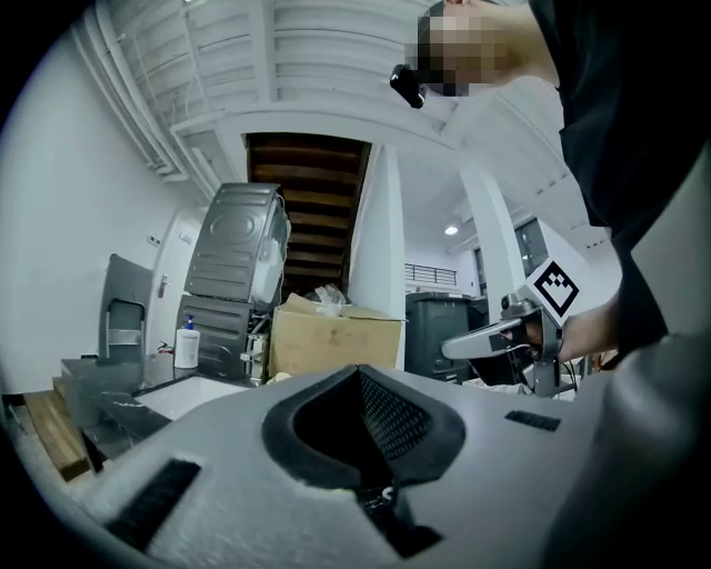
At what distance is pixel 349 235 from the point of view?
7.086 feet

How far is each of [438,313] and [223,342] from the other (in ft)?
4.544

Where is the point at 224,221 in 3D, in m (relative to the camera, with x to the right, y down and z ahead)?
(-0.879, -0.413, 0.918)

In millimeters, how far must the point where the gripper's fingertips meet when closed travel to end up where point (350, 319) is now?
551

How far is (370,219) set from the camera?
1678 millimetres

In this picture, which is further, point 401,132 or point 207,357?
point 401,132

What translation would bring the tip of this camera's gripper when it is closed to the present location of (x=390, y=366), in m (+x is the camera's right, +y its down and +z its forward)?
(0.141, 0.308, 0.567)

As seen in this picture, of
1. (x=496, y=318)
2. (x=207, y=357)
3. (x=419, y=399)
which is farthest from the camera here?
(x=496, y=318)

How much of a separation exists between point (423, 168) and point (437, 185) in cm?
39.5

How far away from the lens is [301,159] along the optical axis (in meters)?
1.534

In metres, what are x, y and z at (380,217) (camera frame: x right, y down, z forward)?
(0.204, -0.555, 1.346)

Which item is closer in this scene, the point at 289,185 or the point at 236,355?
the point at 236,355

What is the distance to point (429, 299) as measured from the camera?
113.8 centimetres

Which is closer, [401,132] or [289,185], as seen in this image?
[401,132]

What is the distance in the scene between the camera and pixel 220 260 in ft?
2.840

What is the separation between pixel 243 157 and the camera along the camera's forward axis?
1.380 meters

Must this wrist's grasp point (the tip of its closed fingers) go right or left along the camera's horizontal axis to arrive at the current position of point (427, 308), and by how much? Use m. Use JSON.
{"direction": "right", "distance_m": 0.492}

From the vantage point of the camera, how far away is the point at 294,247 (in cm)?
235.2

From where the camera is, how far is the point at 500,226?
1046mm

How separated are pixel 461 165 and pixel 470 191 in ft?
1.112

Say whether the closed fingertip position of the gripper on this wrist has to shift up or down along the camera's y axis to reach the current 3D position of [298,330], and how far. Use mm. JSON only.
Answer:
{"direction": "down", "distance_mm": 133}

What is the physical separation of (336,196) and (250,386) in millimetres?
2013

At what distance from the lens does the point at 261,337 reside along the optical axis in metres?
0.560

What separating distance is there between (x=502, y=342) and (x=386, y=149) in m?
1.818

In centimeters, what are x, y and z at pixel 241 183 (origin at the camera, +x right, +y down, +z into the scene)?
(-85.7, -74.5, 100.2)

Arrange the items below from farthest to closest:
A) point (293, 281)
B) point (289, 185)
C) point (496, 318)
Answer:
point (293, 281) > point (289, 185) > point (496, 318)

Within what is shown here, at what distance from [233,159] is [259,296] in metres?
1.732
